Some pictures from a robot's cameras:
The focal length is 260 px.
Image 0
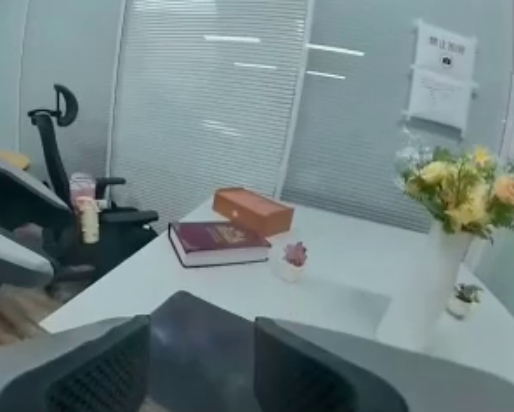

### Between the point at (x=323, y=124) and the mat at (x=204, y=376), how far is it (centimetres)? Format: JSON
{"result_cm": 121.8}

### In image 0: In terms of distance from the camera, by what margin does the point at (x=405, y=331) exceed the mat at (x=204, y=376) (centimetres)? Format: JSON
{"result_cm": 10.0}

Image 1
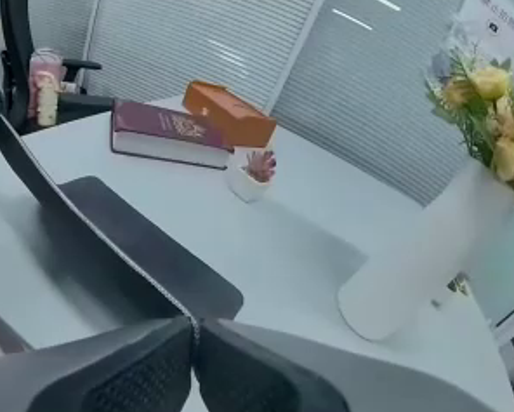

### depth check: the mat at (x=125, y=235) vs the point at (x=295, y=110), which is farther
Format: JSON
{"result": "point at (x=295, y=110)"}

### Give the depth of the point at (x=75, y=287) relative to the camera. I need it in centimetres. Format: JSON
{"result_cm": 18.9}

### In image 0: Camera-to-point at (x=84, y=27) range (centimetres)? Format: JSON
{"result_cm": 126.1}

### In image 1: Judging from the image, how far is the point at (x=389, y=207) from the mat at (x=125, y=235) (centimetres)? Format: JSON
{"result_cm": 78.6}

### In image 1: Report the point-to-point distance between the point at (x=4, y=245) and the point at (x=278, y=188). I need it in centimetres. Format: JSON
{"result_cm": 47.1}

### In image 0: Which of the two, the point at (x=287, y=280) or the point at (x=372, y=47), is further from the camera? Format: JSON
{"result": "point at (x=372, y=47)"}

